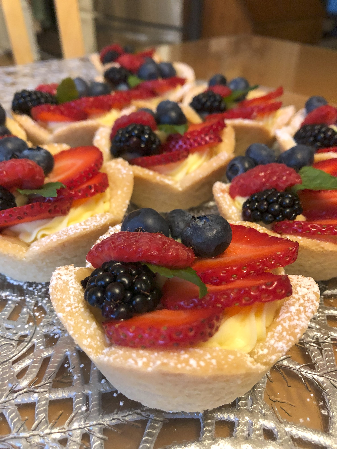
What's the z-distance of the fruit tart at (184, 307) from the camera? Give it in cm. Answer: I'd estimate 12.8 centimetres.
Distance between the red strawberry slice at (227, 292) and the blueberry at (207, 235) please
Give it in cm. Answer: They're about 1.9 centimetres apart.
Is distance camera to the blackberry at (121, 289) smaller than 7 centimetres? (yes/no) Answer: no
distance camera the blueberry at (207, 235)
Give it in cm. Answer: It's 13.7 centimetres away.
